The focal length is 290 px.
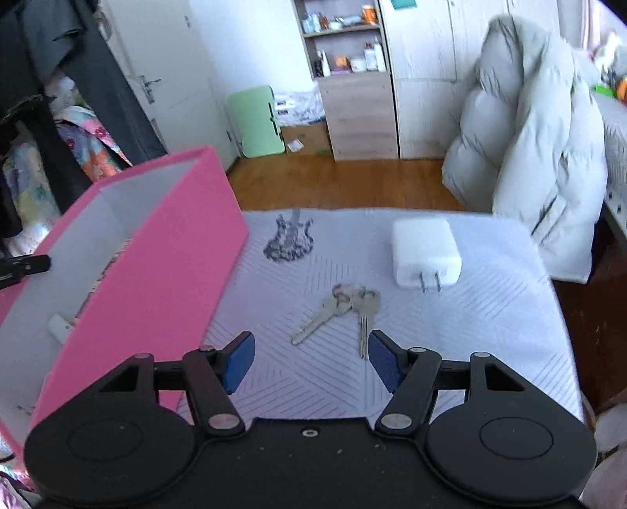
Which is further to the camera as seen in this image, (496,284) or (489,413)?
(496,284)

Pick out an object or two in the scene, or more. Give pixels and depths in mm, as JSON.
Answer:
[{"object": "bench cloth", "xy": [490, 313], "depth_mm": 191}]

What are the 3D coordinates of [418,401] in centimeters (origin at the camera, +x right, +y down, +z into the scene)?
(2.6, 3.2, 6.3)

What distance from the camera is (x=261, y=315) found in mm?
237

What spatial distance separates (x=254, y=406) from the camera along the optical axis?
0.601 feet

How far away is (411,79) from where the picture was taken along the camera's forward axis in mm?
1354

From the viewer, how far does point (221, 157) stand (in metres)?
2.095

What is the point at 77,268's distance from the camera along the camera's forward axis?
275mm

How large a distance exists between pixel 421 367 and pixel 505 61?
30.59 inches

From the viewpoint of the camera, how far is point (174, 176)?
26.9 cm

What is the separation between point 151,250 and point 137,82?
1710mm

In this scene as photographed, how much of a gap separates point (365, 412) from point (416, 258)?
11.6 cm

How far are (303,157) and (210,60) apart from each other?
1127mm

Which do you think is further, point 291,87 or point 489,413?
point 291,87

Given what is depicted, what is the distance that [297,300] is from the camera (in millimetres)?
240

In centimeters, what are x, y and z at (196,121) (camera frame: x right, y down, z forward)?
(-80.1, -106.4, 176.1)

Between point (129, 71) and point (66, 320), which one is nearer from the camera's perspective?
point (66, 320)

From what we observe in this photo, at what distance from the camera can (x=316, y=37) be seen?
144.5 cm
